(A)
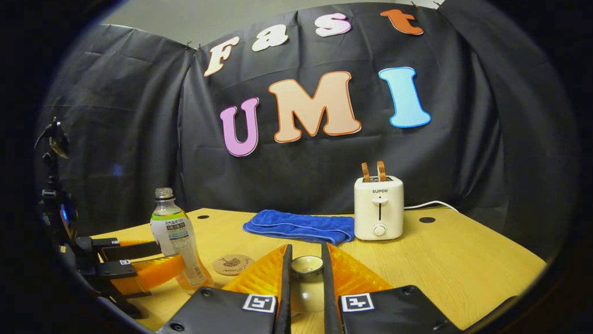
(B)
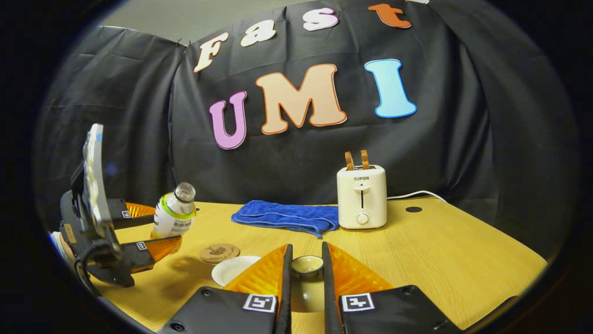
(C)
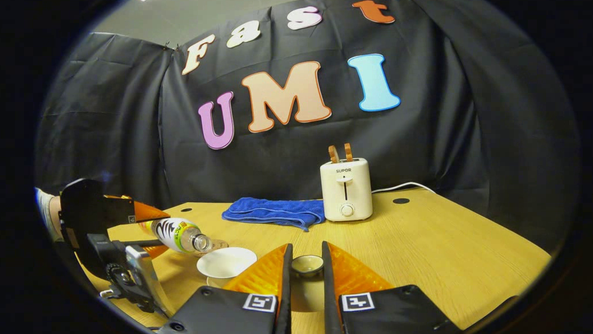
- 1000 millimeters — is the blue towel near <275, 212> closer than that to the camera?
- Yes
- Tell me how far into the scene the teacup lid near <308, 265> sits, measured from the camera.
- 119 millimeters
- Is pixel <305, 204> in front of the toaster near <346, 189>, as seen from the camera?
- No
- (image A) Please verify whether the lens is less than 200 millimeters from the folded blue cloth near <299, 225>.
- No
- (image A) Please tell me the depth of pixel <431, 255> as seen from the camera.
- 259 millimeters
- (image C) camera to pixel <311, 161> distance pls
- 777 millimeters
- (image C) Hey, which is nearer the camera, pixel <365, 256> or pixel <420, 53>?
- Pixel <365, 256>
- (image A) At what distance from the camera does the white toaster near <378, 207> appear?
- 385 millimeters
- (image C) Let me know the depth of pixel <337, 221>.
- 454 millimeters
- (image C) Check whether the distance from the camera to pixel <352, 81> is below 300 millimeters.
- No
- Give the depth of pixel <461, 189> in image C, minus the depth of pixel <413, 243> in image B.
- 198 millimeters
